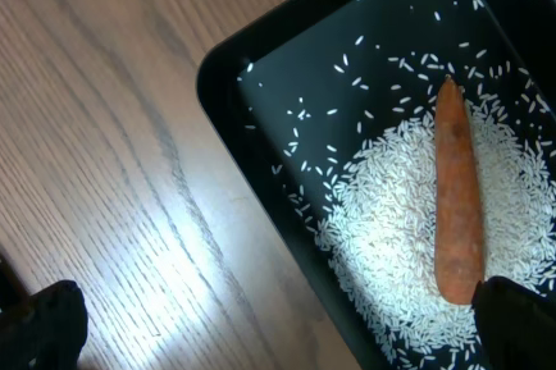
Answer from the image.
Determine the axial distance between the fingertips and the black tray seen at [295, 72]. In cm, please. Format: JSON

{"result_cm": 18.6}

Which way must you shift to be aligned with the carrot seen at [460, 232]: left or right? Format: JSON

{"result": "right"}

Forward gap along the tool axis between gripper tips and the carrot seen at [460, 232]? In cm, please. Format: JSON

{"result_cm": 11.9}

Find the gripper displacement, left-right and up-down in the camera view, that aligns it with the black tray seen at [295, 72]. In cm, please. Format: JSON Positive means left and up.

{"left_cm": -1.2, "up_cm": 0.4}

